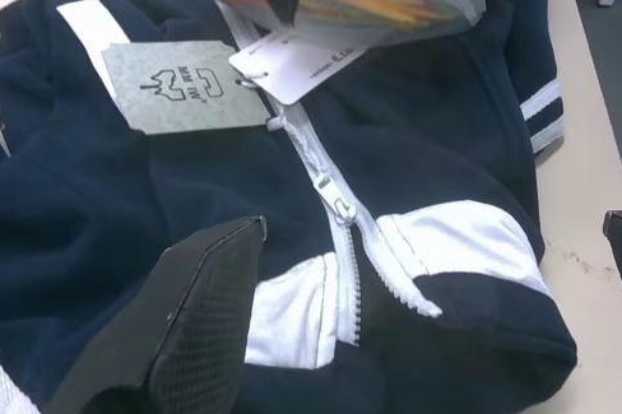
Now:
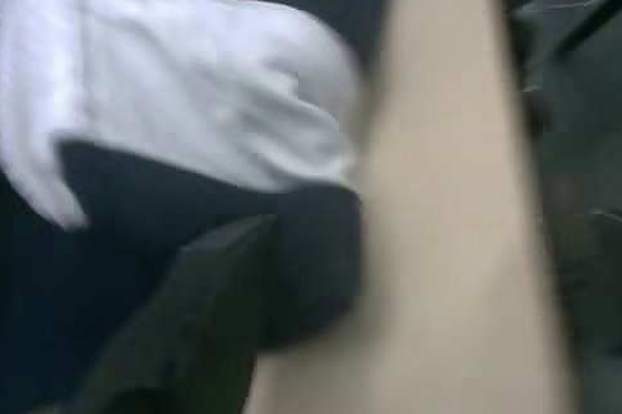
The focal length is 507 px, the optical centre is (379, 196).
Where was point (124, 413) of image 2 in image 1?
on the gripper
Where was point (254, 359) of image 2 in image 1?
on the gripper
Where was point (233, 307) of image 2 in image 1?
on the gripper
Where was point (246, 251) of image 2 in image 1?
on the gripper
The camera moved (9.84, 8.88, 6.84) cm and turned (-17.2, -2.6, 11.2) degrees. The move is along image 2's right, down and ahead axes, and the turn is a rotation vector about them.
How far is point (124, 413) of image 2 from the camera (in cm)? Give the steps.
Same point in image 1: it moves with the camera, so can't triangulate
Estimated depth ≈ 5.3 cm
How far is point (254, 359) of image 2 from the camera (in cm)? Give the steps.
Same point in image 1: it moves with the camera, so can't triangulate
Estimated depth ≈ 8.7 cm
